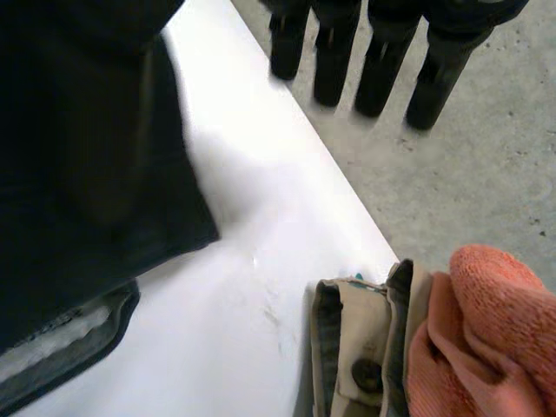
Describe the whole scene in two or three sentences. A white surface runs diagonally across the view, with a speckled grey floor beyond its edge. Dark fabric covers the left side, while a beige item with a dark button and an orange-pink cloth sit at the lower right. Black gripper fingers reach in from the top.
Tell me the distance from the viewpoint to the beige buttoned garment near (356, 339). Answer in inches. Roughly is fine. Depth: 8 inches.
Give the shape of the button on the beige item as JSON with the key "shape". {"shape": "round"}
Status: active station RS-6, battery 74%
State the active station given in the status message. The active station is RS-6.
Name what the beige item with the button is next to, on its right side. An orange-pink cloth
